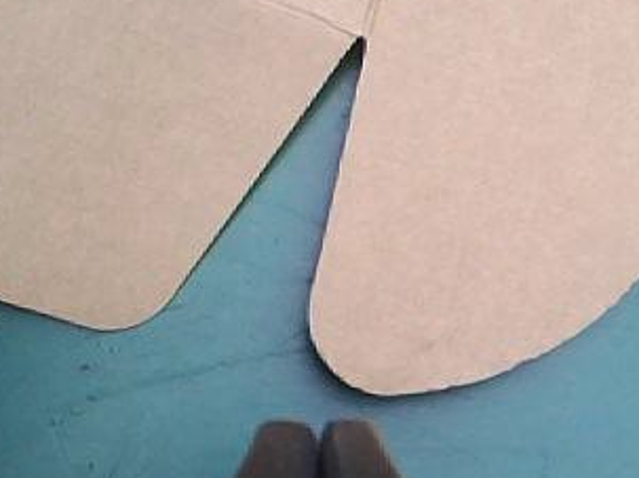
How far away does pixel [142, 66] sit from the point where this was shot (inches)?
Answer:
roughly 10.3 inches
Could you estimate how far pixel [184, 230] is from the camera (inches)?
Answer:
roughly 10.4 inches
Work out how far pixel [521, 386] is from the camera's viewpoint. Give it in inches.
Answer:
roughly 10.7 inches
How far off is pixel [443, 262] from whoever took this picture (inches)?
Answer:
roughly 10.5 inches
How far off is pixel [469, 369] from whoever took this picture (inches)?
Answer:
roughly 10.4 inches
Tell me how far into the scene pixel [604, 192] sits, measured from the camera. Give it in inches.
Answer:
roughly 10.8 inches
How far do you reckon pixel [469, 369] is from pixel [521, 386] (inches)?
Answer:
roughly 0.7 inches
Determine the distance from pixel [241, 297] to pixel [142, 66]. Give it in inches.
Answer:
roughly 2.5 inches
